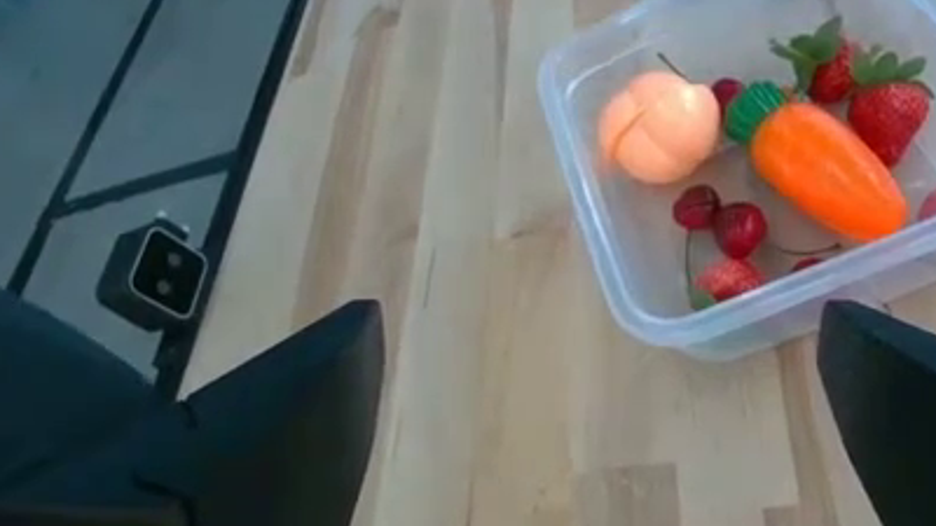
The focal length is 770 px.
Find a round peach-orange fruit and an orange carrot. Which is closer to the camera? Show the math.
Round peach-orange fruit: pixel (658, 129), depth ≈ 33.7 cm
Orange carrot: pixel (831, 169), depth ≈ 30.0 cm
Comparison: 30.0 < 33.7
Closer to the camera: orange carrot
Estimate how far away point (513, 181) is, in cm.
41.4
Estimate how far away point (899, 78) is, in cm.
32.1
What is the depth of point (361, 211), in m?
0.448
